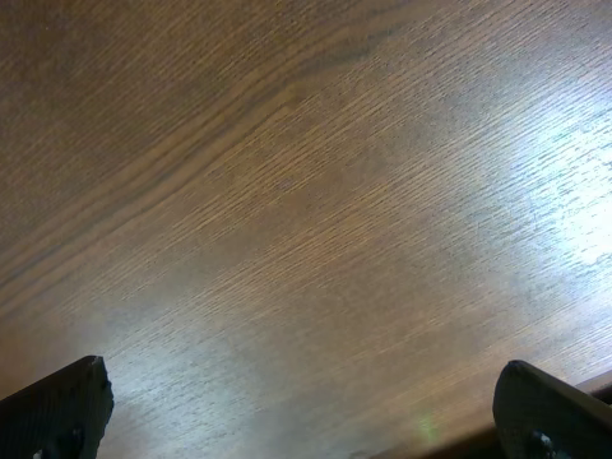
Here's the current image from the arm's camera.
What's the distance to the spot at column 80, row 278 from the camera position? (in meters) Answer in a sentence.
From where the picture was taken, the spot at column 80, row 278 is about 0.279 m away.
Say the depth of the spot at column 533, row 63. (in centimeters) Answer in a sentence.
The estimated depth of the spot at column 533, row 63 from the camera is 21.9 cm.
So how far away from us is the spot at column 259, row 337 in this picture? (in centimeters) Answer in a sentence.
From the viewpoint of this photo, the spot at column 259, row 337 is 29.9 cm away.
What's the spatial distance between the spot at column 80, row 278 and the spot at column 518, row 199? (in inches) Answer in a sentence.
distance from the spot at column 80, row 278 to the spot at column 518, row 199 is roughly 11.4 in
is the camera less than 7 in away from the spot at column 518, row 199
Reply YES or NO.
NO
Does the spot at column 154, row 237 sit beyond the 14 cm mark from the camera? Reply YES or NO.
YES
